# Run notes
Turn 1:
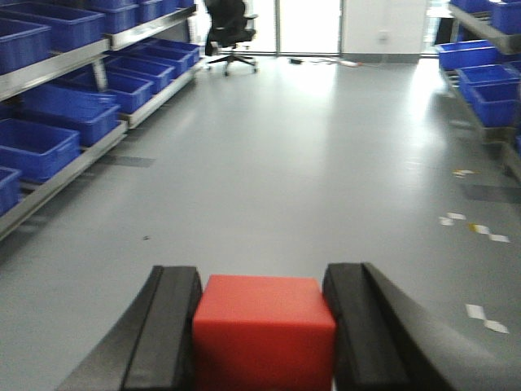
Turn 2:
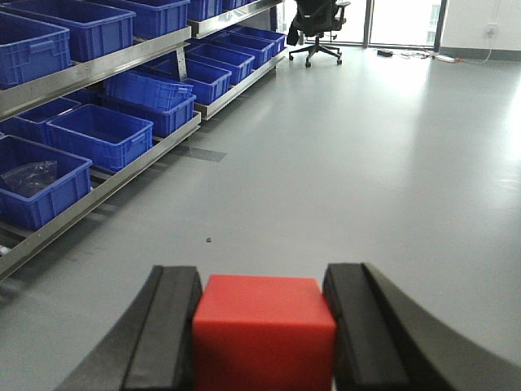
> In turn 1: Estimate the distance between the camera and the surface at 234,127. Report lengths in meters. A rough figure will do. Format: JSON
{"estimate_m": 3.1}
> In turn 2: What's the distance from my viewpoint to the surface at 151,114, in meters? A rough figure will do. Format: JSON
{"estimate_m": 2.2}
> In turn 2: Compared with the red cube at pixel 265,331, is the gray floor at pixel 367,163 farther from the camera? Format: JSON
{"estimate": true}
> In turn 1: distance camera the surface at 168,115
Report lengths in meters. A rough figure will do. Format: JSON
{"estimate_m": 3.4}
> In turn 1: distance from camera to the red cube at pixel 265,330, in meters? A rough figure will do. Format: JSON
{"estimate_m": 0.1}
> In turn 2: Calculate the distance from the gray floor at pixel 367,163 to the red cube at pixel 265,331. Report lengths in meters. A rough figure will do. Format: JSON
{"estimate_m": 2.4}
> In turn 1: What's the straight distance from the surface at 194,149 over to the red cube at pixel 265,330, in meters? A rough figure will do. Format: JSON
{"estimate_m": 2.7}
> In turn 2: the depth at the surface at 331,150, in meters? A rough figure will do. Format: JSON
{"estimate_m": 2.6}
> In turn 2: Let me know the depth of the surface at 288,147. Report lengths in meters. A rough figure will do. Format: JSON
{"estimate_m": 2.6}
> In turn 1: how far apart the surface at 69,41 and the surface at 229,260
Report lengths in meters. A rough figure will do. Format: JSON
{"estimate_m": 1.4}
